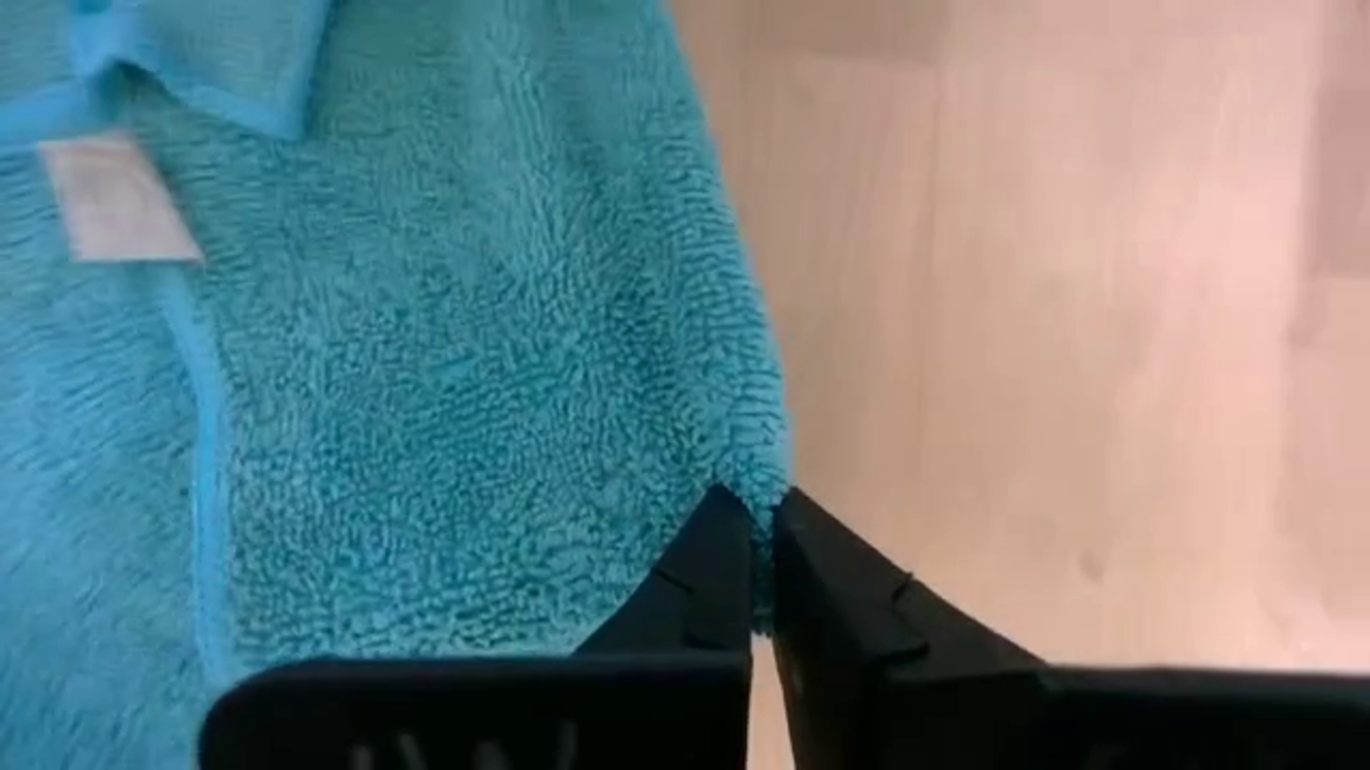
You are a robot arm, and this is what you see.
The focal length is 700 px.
Can I get the width of the small white tag seen at x=118, y=197?
Roughly 1.9cm.
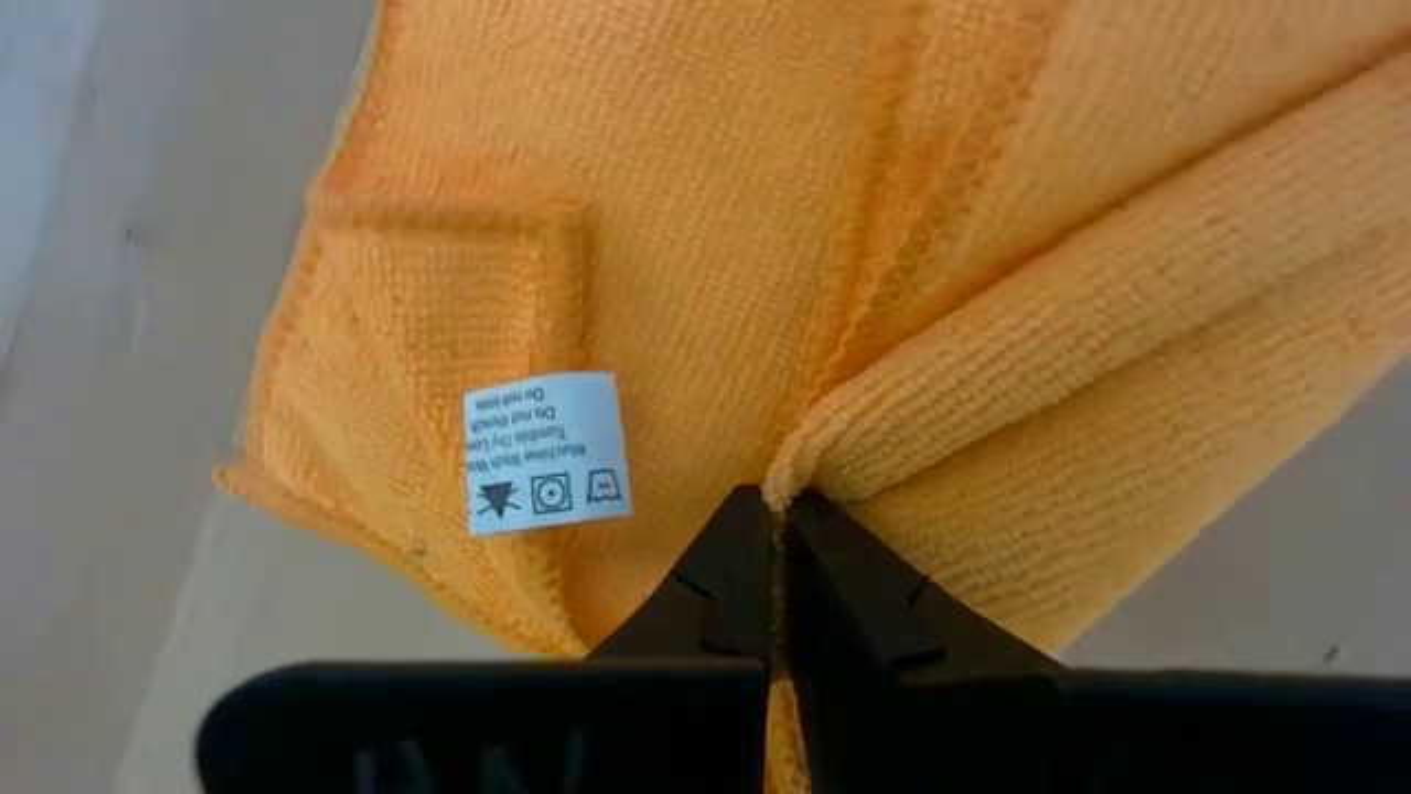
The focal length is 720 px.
Can I get the width of the small white care label seen at x=547, y=453?
Roughly 2.5cm.
